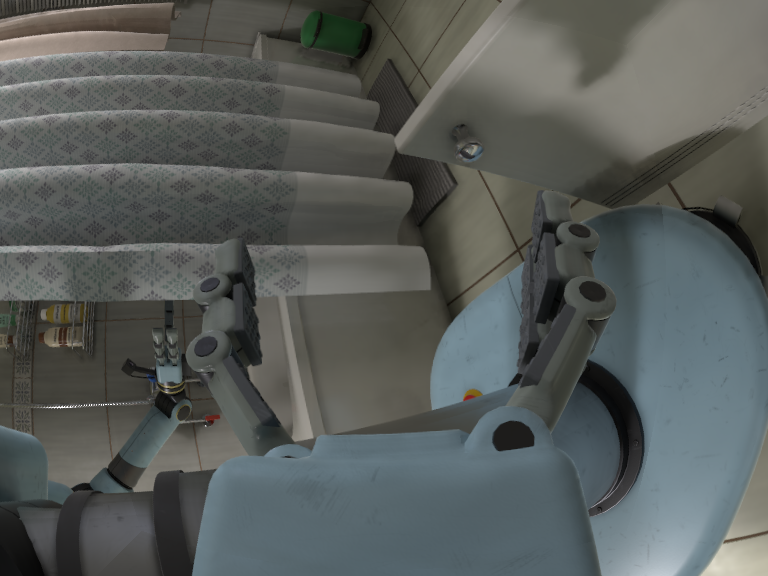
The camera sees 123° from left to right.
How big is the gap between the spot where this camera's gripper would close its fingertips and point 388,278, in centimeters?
59.9

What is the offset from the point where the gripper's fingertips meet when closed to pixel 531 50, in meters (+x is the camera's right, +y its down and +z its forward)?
(0.084, -0.119, 0.019)

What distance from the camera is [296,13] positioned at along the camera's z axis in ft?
3.870

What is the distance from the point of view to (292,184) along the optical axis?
2.272ft

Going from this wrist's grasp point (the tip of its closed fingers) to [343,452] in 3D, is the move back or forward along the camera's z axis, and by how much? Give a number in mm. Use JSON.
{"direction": "back", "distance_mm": 85}

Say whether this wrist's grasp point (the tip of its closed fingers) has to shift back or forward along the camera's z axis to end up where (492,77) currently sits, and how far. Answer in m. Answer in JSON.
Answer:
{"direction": "forward", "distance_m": 0.039}

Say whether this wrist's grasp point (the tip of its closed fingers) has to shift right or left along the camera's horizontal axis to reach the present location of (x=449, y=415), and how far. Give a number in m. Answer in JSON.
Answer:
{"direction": "right", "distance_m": 0.047}

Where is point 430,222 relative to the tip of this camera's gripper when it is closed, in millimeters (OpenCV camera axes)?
(125, -160, 818)

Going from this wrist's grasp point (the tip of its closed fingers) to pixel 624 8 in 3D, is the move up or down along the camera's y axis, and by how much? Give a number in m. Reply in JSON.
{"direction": "up", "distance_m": 0.144}

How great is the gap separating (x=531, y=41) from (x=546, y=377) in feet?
0.619

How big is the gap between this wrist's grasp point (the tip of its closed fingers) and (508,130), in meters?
0.160

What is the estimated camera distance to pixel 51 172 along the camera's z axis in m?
0.445

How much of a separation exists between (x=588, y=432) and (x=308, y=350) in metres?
0.551

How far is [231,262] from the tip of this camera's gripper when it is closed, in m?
0.062

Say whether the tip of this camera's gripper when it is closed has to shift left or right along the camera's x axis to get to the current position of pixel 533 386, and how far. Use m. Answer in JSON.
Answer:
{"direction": "right", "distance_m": 0.029}

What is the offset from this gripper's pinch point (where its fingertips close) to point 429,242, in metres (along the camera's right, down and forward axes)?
(0.123, -0.106, 0.826)

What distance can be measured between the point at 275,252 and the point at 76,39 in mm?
1046

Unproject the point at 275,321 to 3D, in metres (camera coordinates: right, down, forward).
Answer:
(-0.422, 0.130, 1.350)

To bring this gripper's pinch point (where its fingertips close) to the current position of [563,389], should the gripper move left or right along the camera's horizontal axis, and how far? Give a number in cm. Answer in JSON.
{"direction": "right", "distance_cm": 3.7}

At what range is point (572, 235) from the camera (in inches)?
4.00
